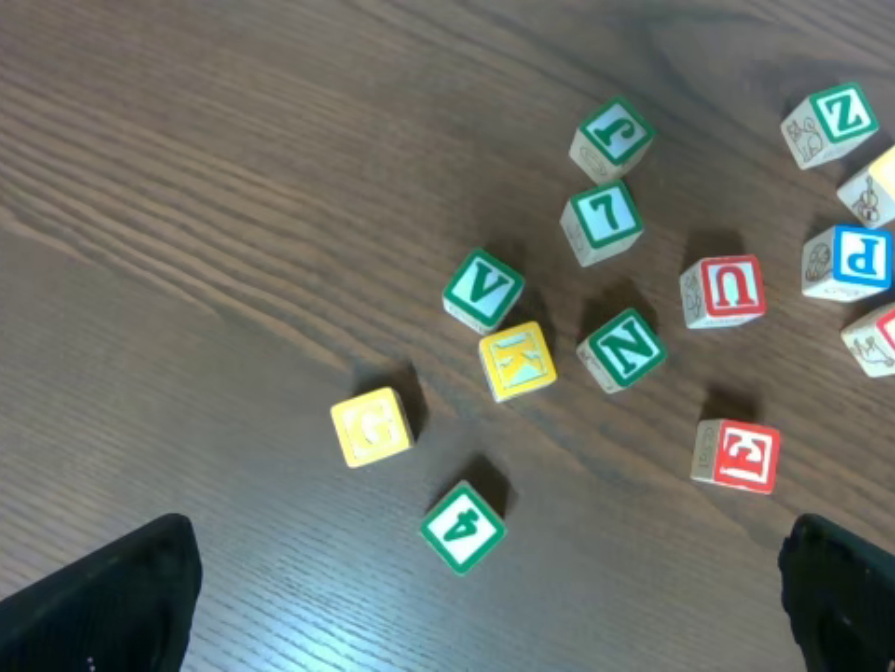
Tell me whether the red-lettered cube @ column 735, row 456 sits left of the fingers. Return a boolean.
false
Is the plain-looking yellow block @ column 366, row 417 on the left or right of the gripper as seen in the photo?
left
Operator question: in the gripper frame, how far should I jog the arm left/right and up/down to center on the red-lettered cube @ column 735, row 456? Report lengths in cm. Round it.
right: 12cm / down: 10cm
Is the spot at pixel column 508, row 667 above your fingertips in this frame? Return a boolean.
false
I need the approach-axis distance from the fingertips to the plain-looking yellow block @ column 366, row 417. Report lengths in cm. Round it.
17cm
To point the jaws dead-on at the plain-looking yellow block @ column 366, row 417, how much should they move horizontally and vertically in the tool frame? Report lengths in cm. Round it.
left: 5cm / down: 9cm
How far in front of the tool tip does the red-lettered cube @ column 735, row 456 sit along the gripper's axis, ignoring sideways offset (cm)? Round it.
16cm
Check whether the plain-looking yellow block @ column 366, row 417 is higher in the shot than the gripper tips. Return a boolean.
true
